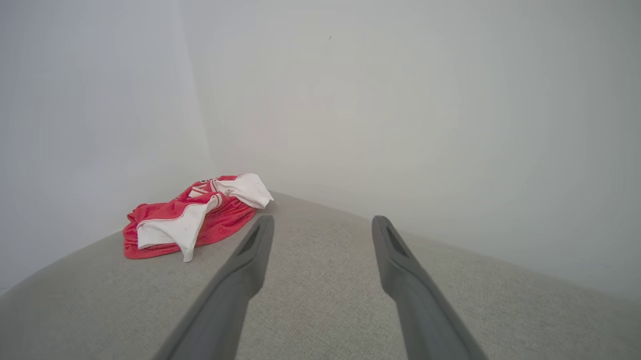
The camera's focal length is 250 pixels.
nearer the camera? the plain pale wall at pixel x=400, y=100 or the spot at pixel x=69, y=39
The plain pale wall at pixel x=400, y=100.
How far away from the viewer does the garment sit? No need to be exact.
39 cm.
